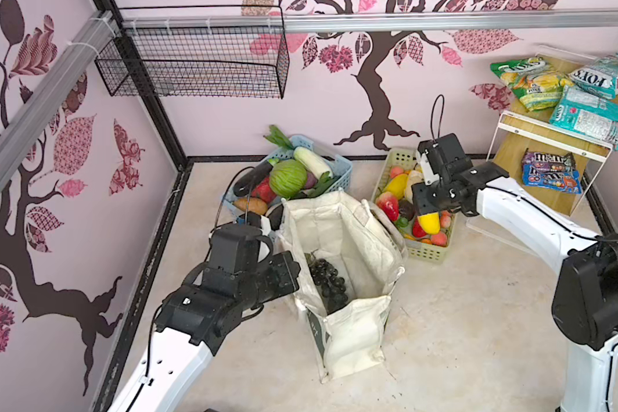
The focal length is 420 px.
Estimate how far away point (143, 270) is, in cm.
105.5
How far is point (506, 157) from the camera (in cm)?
101.0
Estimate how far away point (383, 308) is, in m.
0.722
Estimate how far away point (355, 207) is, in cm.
83.9
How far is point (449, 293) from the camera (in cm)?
96.7
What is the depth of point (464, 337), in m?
0.902
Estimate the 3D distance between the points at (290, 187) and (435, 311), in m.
0.451
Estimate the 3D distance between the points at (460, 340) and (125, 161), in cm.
86.7
